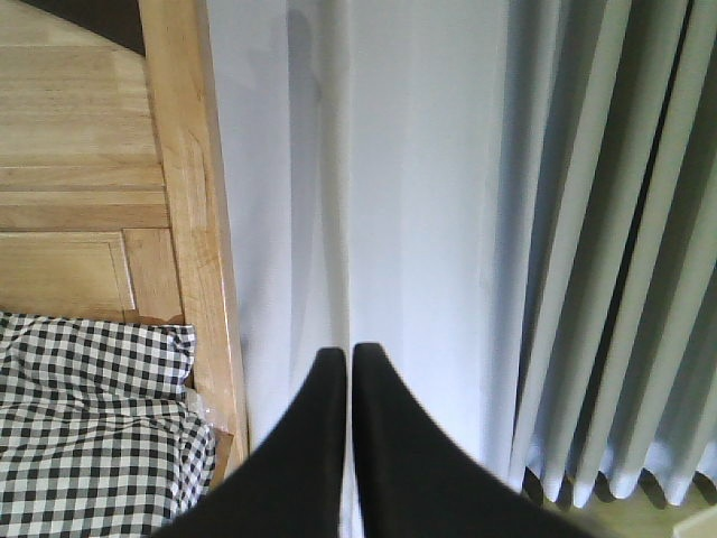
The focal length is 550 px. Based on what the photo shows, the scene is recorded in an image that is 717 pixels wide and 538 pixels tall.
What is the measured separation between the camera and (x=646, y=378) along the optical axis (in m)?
1.079

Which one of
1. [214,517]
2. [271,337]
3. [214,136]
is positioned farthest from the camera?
[271,337]

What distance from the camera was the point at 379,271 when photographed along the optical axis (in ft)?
2.757

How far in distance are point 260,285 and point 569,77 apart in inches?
22.84

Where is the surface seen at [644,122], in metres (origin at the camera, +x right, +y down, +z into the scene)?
(0.459, -0.189, 0.862)

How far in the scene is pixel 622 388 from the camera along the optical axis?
112.7 centimetres

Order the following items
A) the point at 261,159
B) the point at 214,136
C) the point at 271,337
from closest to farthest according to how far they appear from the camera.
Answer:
the point at 214,136
the point at 261,159
the point at 271,337

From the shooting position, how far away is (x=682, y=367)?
112.6cm

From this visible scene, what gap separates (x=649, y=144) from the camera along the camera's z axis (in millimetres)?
873

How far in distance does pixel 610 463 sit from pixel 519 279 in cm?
55.3

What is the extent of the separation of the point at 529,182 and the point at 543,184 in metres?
0.052

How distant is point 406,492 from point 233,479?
0.073 ft

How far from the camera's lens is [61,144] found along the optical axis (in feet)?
2.262

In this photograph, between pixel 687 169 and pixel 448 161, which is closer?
pixel 448 161

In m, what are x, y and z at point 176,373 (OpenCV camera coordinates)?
(-0.236, 0.178, 0.773)

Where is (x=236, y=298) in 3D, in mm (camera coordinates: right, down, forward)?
(-173, 84, 872)

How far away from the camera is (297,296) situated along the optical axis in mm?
892

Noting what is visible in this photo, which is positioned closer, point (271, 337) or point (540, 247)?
point (271, 337)

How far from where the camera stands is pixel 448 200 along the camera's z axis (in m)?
0.822

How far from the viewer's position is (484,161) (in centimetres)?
80.2

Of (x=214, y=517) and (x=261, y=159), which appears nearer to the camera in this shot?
(x=214, y=517)

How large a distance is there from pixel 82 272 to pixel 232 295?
20.2 cm

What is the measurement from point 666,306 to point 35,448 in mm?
1020
